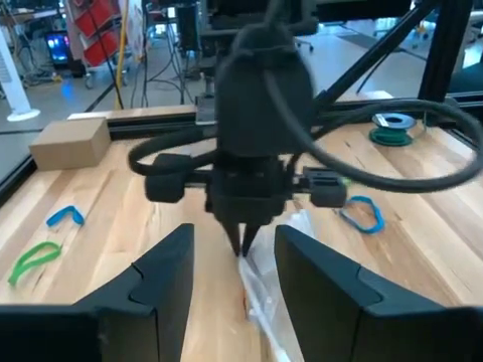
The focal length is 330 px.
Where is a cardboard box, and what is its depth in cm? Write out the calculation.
Position in the image: (70, 145)
Endpoints: (29, 148), (109, 141)
Apparent size = sqrt((109 - 29)^2 + (148 - 141)^2) = 80 px
Real size: about 13.4 cm
Distance = focal length * real size / apparent size = 330 * 13.4 / 80 = 55.3 cm
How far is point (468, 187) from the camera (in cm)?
42.5
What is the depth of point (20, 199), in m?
0.49
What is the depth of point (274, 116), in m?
0.20
